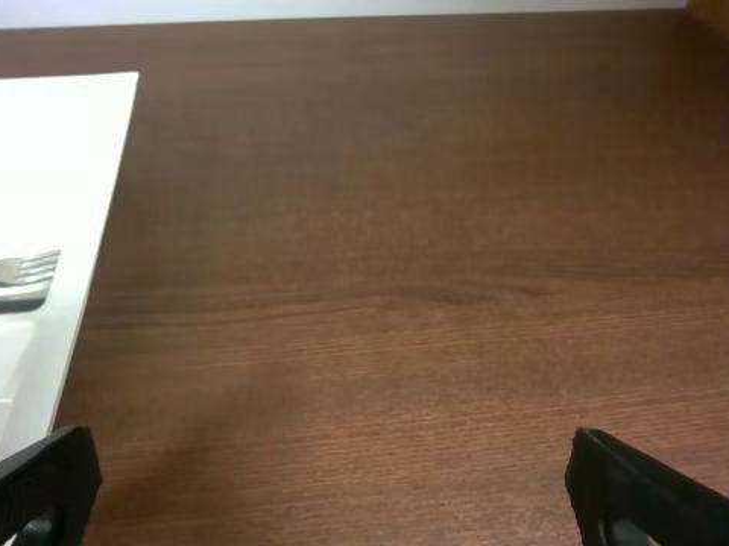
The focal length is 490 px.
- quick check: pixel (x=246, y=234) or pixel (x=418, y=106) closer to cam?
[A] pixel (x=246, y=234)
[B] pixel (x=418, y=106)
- A
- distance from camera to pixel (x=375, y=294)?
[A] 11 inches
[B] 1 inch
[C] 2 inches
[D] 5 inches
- A
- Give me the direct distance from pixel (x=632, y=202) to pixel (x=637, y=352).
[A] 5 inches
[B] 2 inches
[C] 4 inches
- A
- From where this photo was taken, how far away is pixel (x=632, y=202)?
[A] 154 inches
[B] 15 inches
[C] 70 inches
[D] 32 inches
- B
